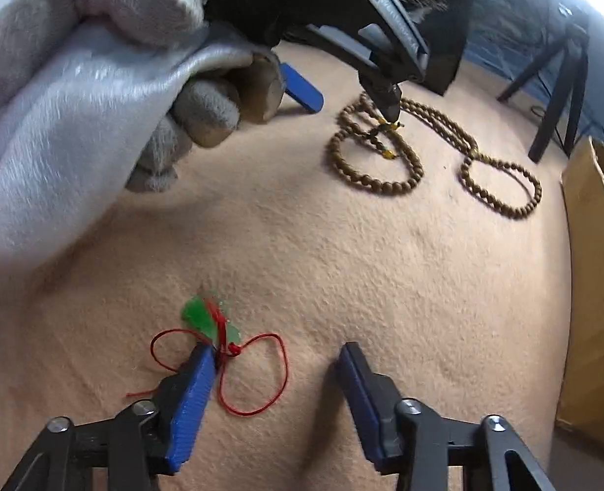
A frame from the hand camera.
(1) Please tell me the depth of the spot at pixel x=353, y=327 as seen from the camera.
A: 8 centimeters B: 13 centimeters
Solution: B
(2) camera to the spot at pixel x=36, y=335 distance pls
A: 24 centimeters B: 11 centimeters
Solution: B
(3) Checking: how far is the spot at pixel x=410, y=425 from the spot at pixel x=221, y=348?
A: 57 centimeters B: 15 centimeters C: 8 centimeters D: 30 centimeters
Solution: C
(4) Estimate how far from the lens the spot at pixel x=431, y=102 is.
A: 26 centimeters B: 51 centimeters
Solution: A
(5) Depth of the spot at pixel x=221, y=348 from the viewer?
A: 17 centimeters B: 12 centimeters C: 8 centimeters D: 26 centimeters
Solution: B
